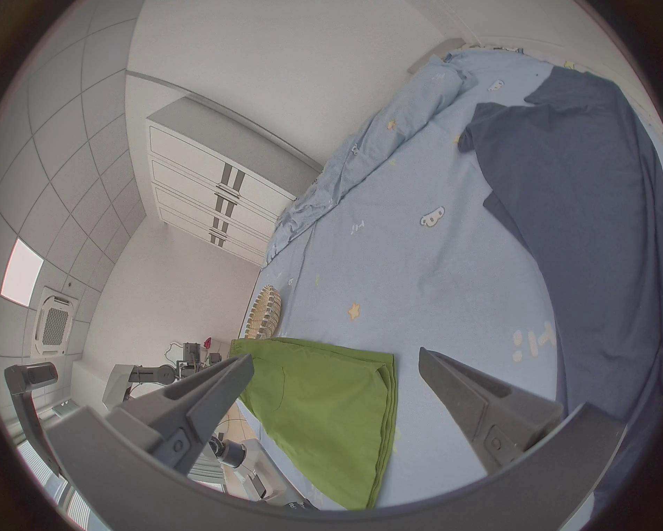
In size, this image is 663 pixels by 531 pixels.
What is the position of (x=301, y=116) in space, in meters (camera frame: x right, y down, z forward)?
(-0.254, -1.275, 1.273)

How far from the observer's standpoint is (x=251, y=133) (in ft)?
4.469

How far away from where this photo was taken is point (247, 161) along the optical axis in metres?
1.260

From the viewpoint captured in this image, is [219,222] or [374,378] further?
[219,222]

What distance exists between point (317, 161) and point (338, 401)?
1.894 m

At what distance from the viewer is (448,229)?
26.1cm

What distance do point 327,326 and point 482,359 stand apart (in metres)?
0.324

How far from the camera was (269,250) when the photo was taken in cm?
131.2

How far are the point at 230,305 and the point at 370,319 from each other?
3.513 m

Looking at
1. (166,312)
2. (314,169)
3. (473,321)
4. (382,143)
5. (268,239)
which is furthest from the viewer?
(166,312)

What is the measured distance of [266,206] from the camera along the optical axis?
157.9cm

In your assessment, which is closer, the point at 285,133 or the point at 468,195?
the point at 468,195

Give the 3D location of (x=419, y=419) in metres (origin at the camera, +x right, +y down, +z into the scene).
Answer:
(0.112, 0.195, 0.171)

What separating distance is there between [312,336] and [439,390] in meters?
0.415

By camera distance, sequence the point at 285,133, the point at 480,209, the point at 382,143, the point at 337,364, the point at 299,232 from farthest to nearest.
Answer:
the point at 285,133 → the point at 299,232 → the point at 382,143 → the point at 337,364 → the point at 480,209

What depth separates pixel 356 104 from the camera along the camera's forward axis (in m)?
1.131

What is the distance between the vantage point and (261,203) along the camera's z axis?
155.2 centimetres

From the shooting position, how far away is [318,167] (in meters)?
1.688

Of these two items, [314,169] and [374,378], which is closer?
[374,378]

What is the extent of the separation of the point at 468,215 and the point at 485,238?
0.170 ft

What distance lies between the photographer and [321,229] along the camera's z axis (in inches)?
28.67

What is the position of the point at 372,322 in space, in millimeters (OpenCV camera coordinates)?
(74, 104, 315)

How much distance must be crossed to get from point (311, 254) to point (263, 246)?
170.2 centimetres
